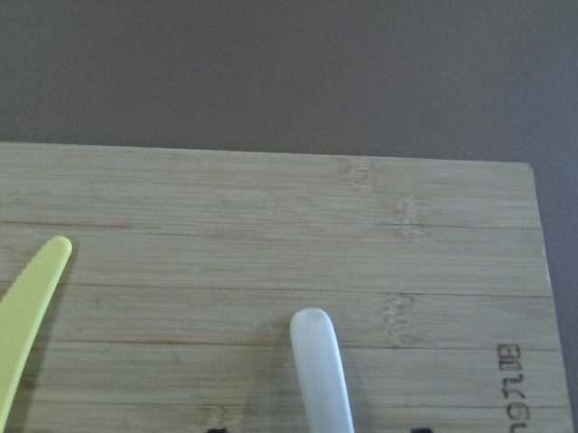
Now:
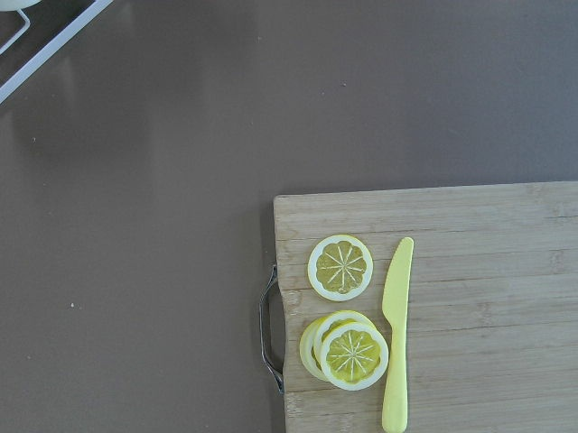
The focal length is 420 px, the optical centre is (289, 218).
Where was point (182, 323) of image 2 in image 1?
out of view
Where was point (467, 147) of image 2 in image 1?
[241, 93]
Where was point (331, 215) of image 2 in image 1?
out of view
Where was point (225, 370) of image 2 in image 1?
out of view
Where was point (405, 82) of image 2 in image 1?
out of view
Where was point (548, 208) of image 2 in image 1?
[383, 206]
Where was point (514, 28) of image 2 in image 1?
out of view
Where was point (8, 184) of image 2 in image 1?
out of view
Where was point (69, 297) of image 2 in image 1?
out of view
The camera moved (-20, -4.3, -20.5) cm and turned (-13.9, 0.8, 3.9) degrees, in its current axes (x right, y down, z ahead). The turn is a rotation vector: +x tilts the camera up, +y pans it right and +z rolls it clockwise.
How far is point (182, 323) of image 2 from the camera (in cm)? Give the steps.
In image 1: out of view, so can't triangulate
Depth by eye ≈ 37.0 cm
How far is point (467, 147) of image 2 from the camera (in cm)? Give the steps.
In image 1: (241, 93)
Lens distortion: small
Without the rotation = (241, 93) rotated by (13.9, -0.8, -3.9) degrees = (216, -25)
Parallax in x = 216 - 467 = -251 px
Pixels from centre = 216 - 289 = -73 px
Depth = (focal length · move right - pixels from centre · move ahead) / parallax = (420 · (-20) - (-73) · (-20.5)) / (-251) = (-8400 - 1496.5) / (-251) = -9896.5 / (-251) = 39.4 cm
